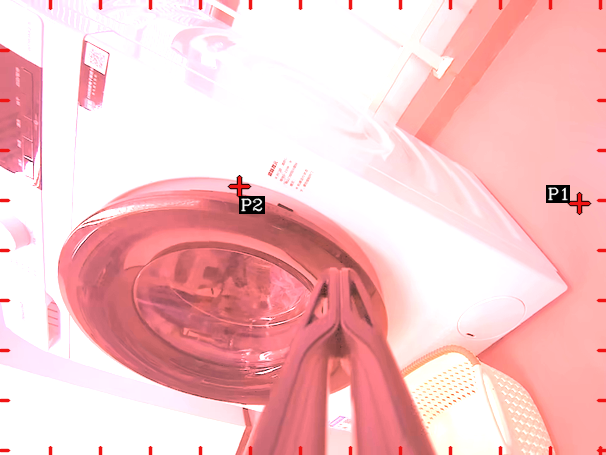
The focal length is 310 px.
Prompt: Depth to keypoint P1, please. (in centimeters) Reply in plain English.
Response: Somewhere near 46.0cm.

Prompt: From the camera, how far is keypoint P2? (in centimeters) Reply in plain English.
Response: About 34.7cm.

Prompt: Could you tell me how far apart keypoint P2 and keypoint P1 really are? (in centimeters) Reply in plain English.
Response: Looks like 53.7cm.

